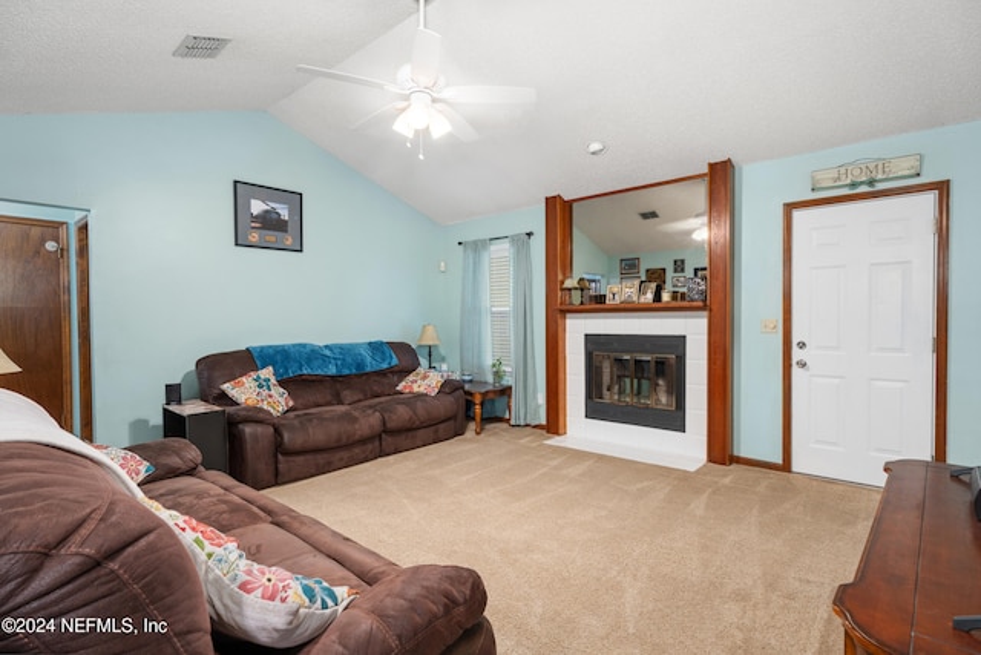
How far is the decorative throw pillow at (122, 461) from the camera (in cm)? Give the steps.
Edge pixels: (93, 443), (139, 484)
Real span ≈ 28.9 cm
Span in the image = √((139 - 93)² + (484 - 443)²) = 62 px
Focal length ≈ 480 px
Distance = focal length × real span / span in the image = 480 × 28.9 / 62 = 223.7 cm
